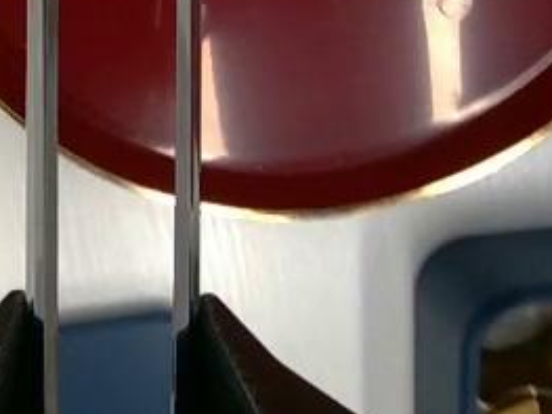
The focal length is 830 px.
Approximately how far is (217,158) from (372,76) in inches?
2.59

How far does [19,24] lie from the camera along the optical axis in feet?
0.960

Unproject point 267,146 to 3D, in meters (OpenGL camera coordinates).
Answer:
(-0.004, 0.024, -0.323)

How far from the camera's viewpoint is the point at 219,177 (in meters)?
0.318

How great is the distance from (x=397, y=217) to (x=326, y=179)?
39mm

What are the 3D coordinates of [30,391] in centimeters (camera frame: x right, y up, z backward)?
(-3.6, -2.8, -11.9)

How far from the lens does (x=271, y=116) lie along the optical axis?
320 millimetres

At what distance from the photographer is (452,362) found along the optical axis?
0.314m

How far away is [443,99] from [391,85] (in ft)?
0.069

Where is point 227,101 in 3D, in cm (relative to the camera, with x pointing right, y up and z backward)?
(-1.9, 4.0, -31.6)

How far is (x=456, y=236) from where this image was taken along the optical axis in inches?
13.86

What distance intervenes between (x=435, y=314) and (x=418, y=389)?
4.5 cm

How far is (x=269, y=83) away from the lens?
0.316 m

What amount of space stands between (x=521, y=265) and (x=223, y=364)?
236mm

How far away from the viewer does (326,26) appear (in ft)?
1.027

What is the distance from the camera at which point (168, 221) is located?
33.0cm

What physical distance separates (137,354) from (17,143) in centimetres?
10.3

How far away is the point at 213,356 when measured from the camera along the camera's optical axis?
0.373 feet
